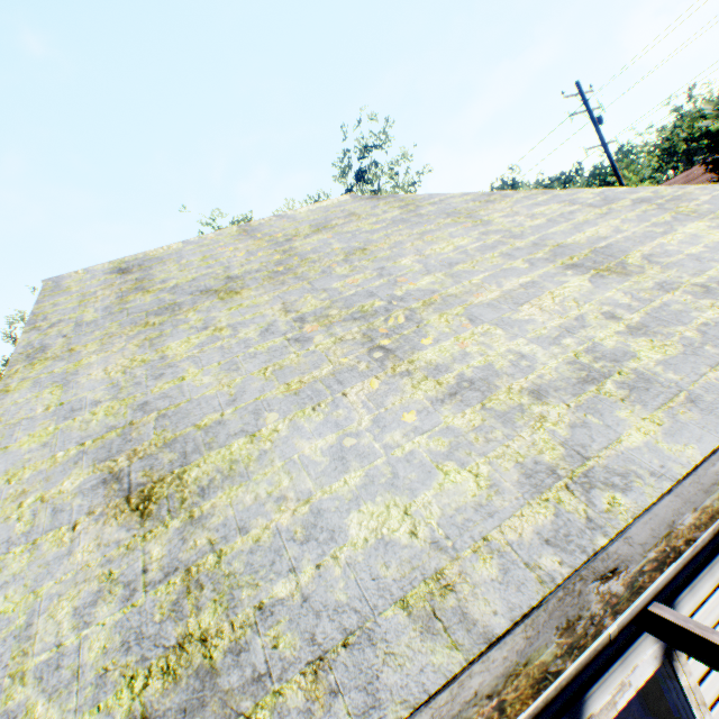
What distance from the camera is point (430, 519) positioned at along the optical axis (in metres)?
1.91

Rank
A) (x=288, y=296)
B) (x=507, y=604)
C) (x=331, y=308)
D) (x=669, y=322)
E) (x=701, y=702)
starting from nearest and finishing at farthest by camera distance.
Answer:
(x=507, y=604) < (x=701, y=702) < (x=669, y=322) < (x=331, y=308) < (x=288, y=296)

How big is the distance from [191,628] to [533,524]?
67.2 inches

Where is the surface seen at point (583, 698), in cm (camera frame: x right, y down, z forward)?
(117, 176, 187)

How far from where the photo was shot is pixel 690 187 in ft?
17.5

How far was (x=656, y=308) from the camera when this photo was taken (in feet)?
10.2

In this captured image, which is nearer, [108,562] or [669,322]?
[108,562]

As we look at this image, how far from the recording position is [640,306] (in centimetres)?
316

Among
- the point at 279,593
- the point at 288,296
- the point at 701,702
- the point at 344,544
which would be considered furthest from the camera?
the point at 288,296

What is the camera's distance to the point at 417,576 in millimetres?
1700

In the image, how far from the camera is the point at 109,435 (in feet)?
8.98

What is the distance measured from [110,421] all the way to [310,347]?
1.70 metres

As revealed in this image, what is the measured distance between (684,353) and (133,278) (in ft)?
21.2

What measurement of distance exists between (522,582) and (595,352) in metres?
1.90

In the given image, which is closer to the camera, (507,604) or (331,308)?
(507,604)

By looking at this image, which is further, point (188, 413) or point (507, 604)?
point (188, 413)

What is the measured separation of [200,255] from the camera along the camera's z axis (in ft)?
18.9

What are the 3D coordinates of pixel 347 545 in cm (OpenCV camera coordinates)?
(-6, 96, 186)

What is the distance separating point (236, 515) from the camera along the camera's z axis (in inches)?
81.7

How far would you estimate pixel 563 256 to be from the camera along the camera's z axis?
13.4 ft

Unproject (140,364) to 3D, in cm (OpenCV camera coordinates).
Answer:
(-210, 5, 346)

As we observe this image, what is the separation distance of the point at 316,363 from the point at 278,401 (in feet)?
1.66

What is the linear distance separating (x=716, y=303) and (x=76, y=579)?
494 centimetres
